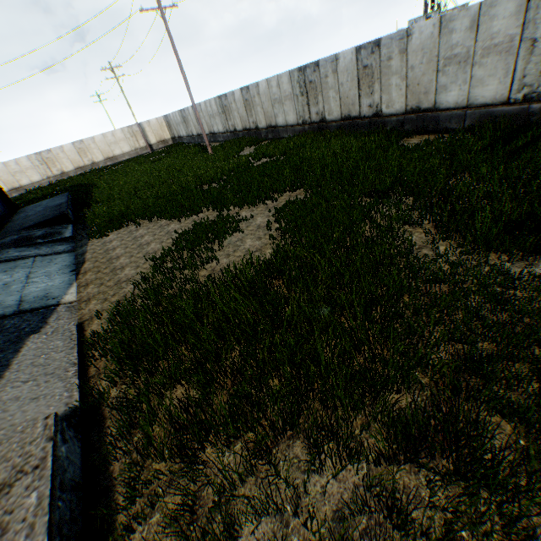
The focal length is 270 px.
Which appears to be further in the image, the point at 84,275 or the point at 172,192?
the point at 172,192

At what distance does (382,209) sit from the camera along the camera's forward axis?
6.71m

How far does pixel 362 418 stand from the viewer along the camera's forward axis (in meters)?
3.01

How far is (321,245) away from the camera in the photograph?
19.3 feet

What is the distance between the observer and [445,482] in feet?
7.57

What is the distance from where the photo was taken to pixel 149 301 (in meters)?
6.08

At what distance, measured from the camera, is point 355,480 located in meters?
2.57

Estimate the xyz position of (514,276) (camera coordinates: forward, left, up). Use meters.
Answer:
(3.76, -3.39, -0.09)

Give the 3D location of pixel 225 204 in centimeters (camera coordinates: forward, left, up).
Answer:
(998, 167, 242)

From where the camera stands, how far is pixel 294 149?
48.6ft

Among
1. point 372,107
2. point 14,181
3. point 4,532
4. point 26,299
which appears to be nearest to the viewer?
point 4,532

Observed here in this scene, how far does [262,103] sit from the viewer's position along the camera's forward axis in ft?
63.0

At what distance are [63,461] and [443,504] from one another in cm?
370

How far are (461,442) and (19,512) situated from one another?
13.2ft

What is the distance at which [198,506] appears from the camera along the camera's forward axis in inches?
106

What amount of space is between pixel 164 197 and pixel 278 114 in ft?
34.8

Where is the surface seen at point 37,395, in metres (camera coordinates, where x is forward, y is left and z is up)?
(4.11, 3.53, -1.89)

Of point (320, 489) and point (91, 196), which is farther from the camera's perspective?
point (91, 196)

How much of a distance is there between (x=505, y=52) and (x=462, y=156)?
4128 mm

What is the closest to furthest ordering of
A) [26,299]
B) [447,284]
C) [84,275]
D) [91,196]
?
1. [447,284]
2. [26,299]
3. [84,275]
4. [91,196]

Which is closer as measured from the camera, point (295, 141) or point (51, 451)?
point (51, 451)

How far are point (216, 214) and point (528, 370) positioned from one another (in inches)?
326

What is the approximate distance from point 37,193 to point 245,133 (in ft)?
71.2
